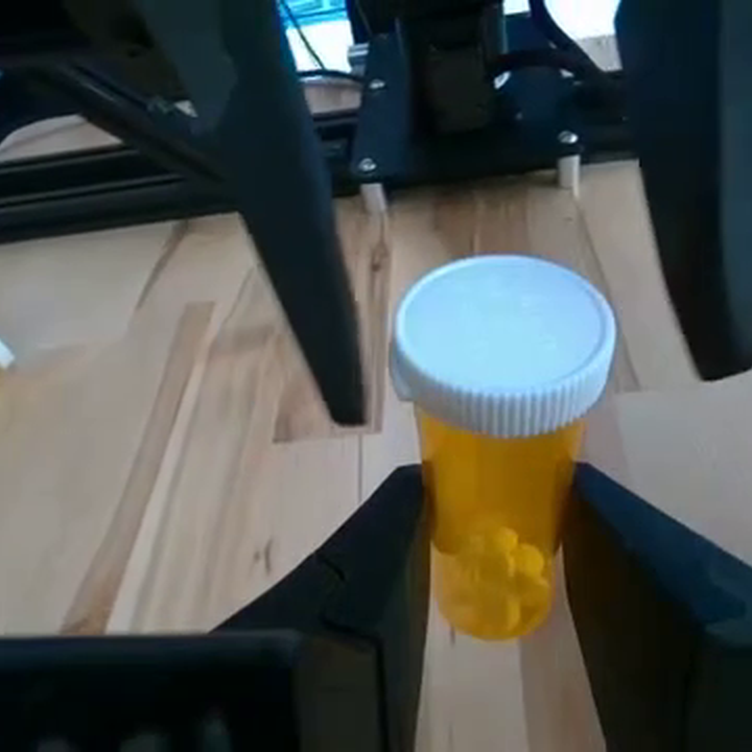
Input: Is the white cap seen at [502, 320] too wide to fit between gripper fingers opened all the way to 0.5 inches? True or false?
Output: True.
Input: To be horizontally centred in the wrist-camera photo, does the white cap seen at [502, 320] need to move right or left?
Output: Left.
